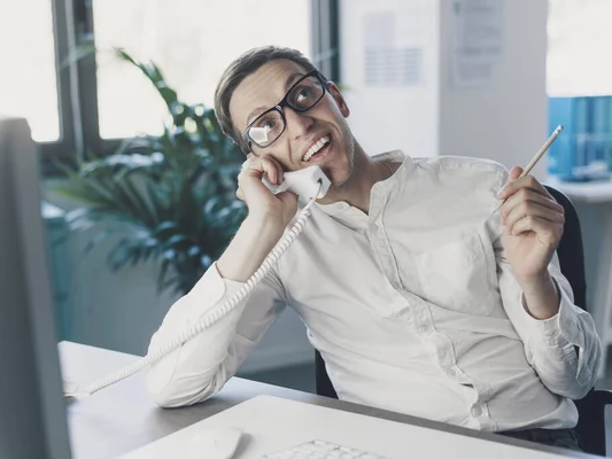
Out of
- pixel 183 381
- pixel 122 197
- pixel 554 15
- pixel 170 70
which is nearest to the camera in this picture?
pixel 183 381

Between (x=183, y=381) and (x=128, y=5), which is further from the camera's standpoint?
(x=128, y=5)

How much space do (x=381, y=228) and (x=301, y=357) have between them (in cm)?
242

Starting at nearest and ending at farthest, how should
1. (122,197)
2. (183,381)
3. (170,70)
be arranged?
(183,381) → (122,197) → (170,70)

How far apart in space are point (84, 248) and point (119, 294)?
244 millimetres

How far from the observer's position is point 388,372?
1.52m

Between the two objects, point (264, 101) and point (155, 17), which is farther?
point (155, 17)

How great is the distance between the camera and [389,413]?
4.08ft

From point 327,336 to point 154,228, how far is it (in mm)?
1549

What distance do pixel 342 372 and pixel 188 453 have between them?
485mm

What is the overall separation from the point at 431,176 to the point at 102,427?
2.46 ft

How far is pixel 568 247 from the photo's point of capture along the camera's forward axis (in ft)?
5.26

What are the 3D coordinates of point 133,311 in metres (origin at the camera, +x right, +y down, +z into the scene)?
(-0.68, 0.32, 3.51)

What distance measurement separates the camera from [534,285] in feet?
4.65

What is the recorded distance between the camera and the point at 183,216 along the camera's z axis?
2.97 metres

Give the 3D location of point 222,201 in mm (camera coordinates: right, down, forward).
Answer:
(-285, -96, 3037)

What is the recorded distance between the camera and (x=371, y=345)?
154 cm

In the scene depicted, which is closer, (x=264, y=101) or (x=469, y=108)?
(x=264, y=101)

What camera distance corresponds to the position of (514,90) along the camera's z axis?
11.3ft

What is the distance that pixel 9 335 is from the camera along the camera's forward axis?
677 mm

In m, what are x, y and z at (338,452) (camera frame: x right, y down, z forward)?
(0.04, 0.27, 1.08)

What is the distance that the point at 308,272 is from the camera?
1545 mm

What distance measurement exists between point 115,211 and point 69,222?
0.19 meters
